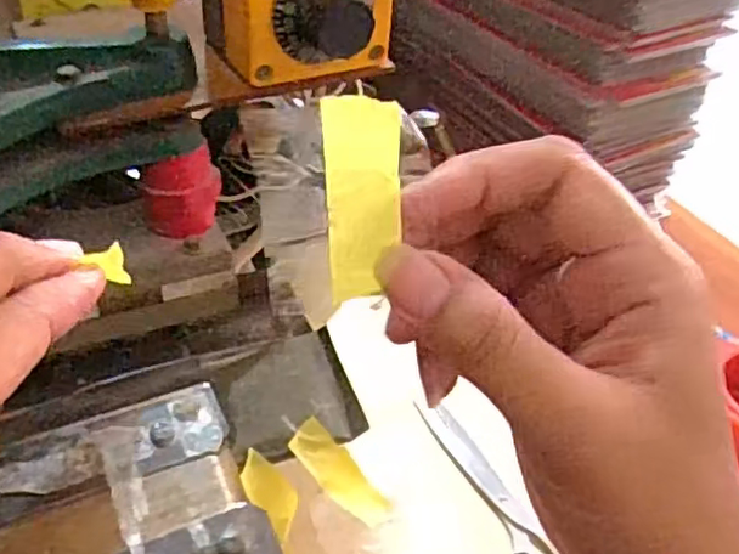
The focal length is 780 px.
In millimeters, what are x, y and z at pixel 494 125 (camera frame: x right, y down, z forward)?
(112, -136, 707)

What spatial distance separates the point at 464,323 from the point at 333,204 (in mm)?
47

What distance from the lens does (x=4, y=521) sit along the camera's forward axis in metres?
0.19

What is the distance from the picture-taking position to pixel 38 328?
0.17 m

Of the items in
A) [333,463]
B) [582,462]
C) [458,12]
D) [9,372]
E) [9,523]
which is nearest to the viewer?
[9,372]

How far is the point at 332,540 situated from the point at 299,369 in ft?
0.37

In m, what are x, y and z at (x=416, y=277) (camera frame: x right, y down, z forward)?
(0.013, 0.000, 0.213)

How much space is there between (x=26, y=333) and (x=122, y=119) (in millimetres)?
185

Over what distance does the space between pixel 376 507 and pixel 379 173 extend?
22.2cm

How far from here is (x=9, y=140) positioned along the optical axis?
0.996 ft

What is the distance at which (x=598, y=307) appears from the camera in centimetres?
22.2

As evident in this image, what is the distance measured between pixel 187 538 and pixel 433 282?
0.299 feet

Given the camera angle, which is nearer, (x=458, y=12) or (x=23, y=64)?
(x=23, y=64)

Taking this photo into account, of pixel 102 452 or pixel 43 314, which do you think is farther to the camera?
pixel 102 452

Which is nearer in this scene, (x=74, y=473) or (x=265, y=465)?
(x=74, y=473)

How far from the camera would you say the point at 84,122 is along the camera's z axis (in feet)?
1.05

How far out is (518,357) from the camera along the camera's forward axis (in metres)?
0.21

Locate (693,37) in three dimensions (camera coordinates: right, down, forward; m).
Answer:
(0.234, -0.173, 0.575)

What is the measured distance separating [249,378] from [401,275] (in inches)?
7.50

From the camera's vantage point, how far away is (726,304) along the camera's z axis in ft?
2.11

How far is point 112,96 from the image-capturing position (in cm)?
32.3

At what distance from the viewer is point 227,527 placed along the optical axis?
19.1cm

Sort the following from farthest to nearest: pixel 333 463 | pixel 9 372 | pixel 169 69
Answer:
1. pixel 333 463
2. pixel 169 69
3. pixel 9 372
